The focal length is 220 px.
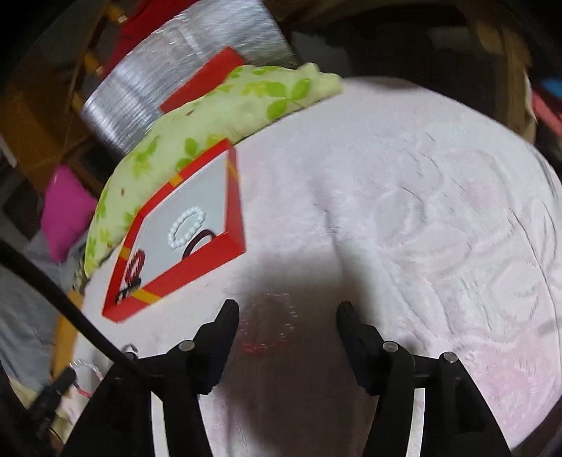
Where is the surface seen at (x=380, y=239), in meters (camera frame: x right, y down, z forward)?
(0.069, -0.006, 0.145)

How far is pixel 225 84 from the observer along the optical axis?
0.420 metres

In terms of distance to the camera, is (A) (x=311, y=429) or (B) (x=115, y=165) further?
(B) (x=115, y=165)

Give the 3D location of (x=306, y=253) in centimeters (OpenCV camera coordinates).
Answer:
(1.7, 0.5, 17.0)

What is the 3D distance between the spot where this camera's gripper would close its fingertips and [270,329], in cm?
2.9

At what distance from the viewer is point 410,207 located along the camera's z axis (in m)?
0.147

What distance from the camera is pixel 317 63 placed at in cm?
67.4

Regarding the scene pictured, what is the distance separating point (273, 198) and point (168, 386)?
20.6 cm

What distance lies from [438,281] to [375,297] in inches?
1.73

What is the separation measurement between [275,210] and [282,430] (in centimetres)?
19.3

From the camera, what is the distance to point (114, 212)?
42.8 cm

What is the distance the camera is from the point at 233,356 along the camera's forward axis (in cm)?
14.4

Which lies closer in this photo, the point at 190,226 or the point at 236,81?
the point at 190,226

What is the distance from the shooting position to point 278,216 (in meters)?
0.211

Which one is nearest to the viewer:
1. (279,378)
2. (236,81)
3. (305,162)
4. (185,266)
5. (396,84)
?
(279,378)

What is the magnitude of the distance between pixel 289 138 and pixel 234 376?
0.316m

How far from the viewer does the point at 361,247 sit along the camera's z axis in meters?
0.148

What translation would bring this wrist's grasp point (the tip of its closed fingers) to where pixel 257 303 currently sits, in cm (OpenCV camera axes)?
(-2.2, 0.7, 3.2)

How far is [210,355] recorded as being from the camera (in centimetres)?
7.3

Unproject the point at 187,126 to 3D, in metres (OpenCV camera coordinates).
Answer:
(-0.199, -0.250, 0.360)

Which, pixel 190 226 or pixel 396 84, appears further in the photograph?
pixel 396 84

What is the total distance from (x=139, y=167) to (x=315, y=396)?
547 mm

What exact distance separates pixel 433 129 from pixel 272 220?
22.4cm

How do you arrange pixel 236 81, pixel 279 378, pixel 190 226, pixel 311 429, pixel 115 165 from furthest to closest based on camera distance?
pixel 115 165 > pixel 236 81 > pixel 190 226 > pixel 279 378 > pixel 311 429

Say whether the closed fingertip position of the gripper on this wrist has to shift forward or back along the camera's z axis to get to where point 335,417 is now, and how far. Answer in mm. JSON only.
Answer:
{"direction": "back", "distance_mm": 36}

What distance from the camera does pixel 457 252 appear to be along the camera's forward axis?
0.367 ft

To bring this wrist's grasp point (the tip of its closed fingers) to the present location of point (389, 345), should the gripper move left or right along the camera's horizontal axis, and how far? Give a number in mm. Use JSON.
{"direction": "right", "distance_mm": 41}
